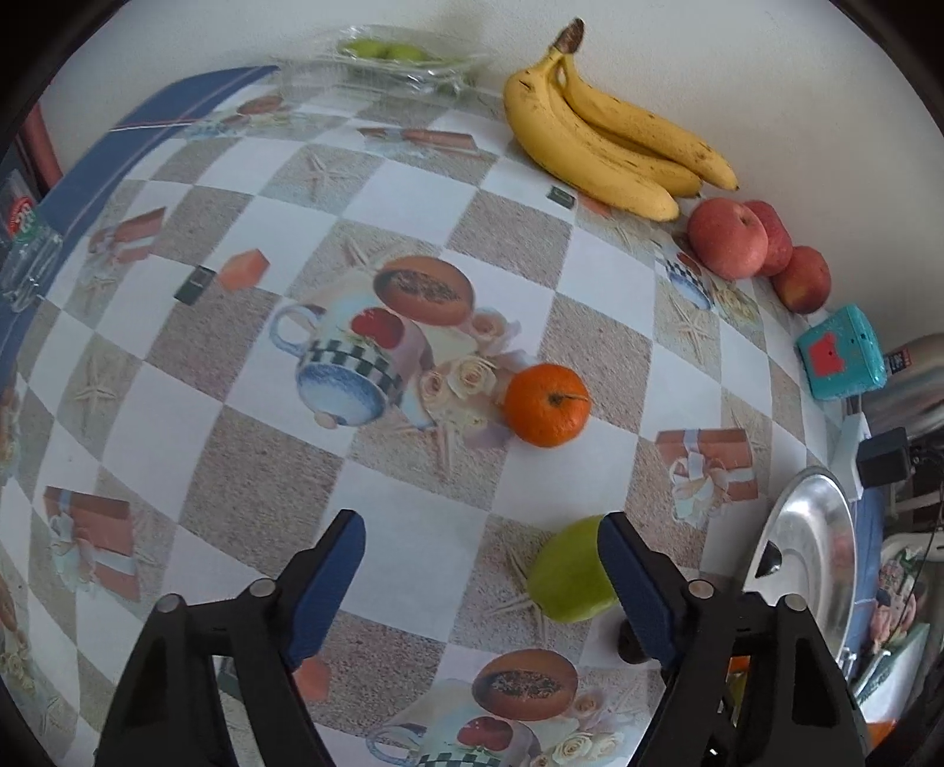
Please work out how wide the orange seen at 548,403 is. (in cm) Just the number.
3.6

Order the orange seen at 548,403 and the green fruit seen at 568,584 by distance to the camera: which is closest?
green fruit

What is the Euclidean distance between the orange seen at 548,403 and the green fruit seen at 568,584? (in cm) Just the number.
7.0

